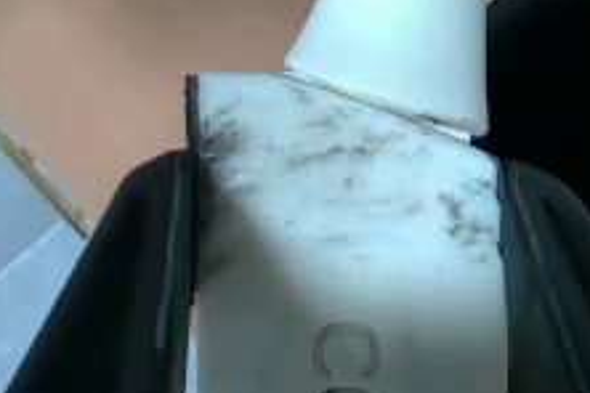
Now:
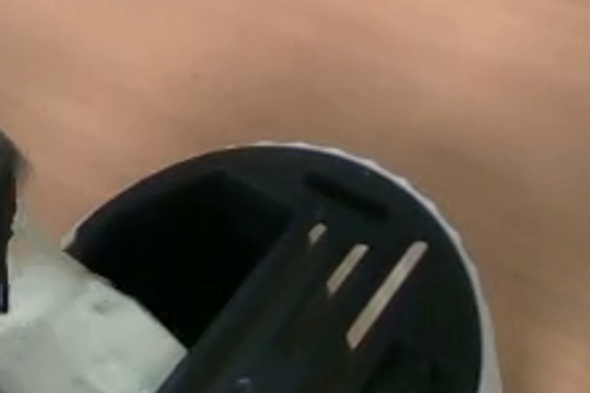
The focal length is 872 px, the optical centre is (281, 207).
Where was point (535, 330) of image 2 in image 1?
out of view
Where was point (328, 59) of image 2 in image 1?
out of view
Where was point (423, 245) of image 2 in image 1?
out of view
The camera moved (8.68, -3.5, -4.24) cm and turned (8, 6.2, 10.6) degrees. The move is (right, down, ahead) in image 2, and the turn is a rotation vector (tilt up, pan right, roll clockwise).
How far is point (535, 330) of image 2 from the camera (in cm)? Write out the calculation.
In image 1: out of view, so can't triangulate
Depth ≈ 45.6 cm
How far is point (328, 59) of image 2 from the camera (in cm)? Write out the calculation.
In image 1: out of view, so can't triangulate
Depth ≈ 60.6 cm
